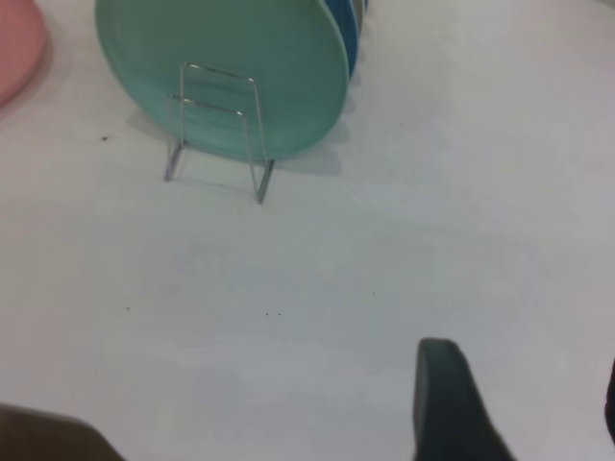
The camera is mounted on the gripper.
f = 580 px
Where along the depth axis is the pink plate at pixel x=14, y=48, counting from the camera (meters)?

0.573 meters.

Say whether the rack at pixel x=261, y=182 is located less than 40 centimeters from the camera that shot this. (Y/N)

N.

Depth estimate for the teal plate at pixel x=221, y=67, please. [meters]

0.461 meters.

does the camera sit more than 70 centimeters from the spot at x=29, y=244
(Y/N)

N.

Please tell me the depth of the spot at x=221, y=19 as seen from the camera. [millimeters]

430 millimeters.

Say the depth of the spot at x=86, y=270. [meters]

0.463 meters.

